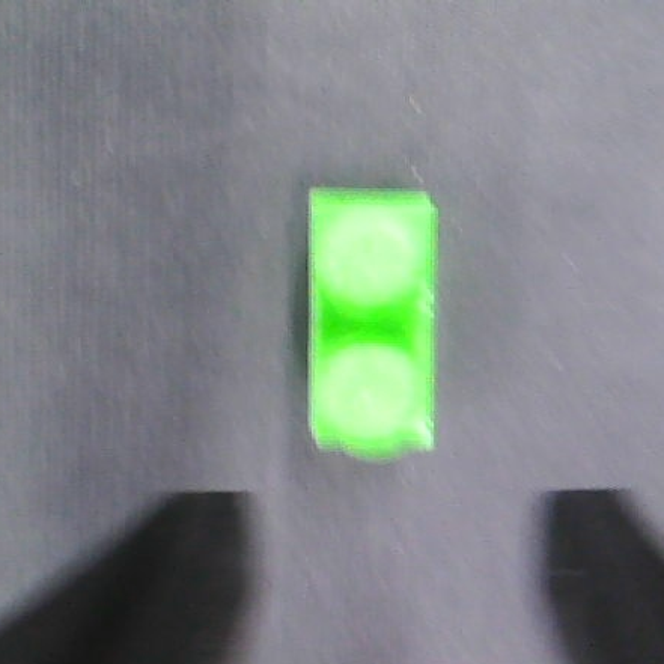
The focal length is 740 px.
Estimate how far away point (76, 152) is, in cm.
21.2
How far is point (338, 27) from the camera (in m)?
0.208
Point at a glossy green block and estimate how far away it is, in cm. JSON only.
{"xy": [369, 234], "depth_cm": 16.5}
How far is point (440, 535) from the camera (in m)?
0.228
